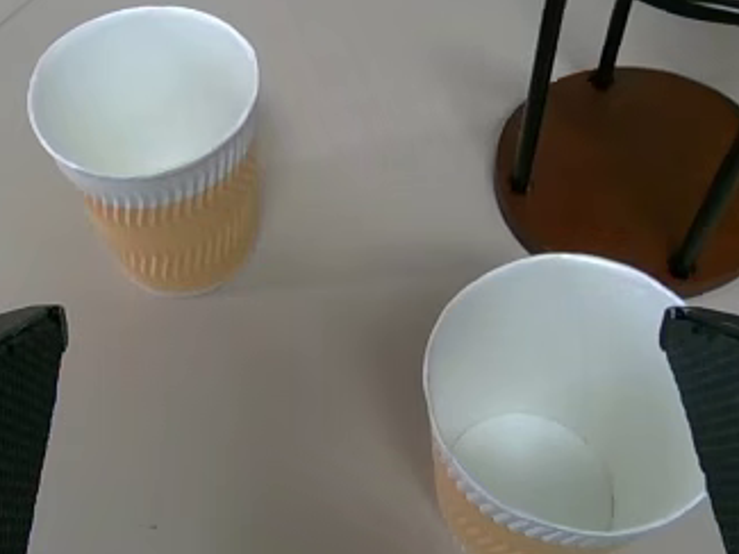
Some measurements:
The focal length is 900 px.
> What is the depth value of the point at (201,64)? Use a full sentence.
The distance between the camera and the point at (201,64) comes out to 29.7 centimetres.
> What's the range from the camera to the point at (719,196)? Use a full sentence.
The estimated depth of the point at (719,196) from the camera is 28.8 centimetres.
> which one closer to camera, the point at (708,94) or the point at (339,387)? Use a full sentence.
Comparing how far the point at (708,94) and the point at (339,387) are from the camera, the nearer is the point at (339,387).
